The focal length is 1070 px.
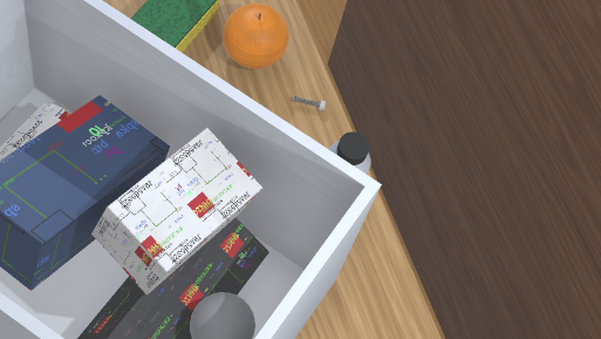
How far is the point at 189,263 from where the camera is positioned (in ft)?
3.137

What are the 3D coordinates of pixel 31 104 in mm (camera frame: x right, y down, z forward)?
(-277, -66, 1105)

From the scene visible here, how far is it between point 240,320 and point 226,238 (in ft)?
0.311

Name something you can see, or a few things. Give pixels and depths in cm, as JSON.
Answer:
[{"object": "box", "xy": [175, 210], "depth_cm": 88.4}, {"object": "ball", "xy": [222, 325], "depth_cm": 90.6}, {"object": "sponge", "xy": [178, 9], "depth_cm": 114.7}]

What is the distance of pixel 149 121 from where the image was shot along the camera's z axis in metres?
1.018

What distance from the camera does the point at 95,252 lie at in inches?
41.05

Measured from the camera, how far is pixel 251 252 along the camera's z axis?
0.990 metres

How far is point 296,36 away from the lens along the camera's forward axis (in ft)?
3.918

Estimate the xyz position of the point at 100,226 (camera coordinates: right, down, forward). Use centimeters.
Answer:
(-16.8, 4.8, 90.1)

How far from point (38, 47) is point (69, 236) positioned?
228 mm

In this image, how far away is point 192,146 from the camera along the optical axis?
911 millimetres

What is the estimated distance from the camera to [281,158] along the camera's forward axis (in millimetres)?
920

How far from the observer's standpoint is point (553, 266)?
1347 mm

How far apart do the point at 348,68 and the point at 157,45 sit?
985 mm
